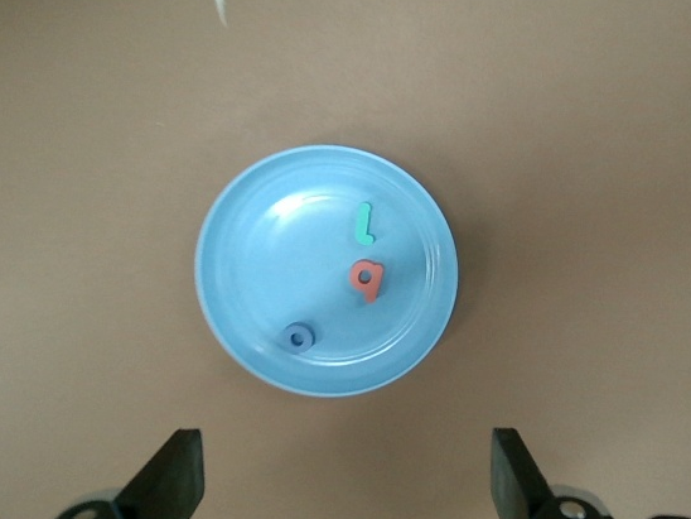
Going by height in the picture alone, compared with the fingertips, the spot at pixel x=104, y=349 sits higher.
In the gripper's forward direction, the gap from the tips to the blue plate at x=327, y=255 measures 22 centimetres.
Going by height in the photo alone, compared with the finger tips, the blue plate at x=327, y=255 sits higher.
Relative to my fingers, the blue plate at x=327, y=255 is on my left.
